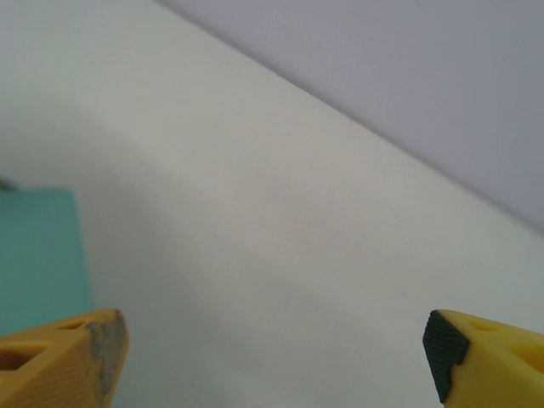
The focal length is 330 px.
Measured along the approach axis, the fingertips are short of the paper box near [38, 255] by 10.8 cm.
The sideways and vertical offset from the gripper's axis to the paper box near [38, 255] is 15.4 cm left and 5.1 cm down.
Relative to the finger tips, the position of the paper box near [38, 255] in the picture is higher.
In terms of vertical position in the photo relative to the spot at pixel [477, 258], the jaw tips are further down.
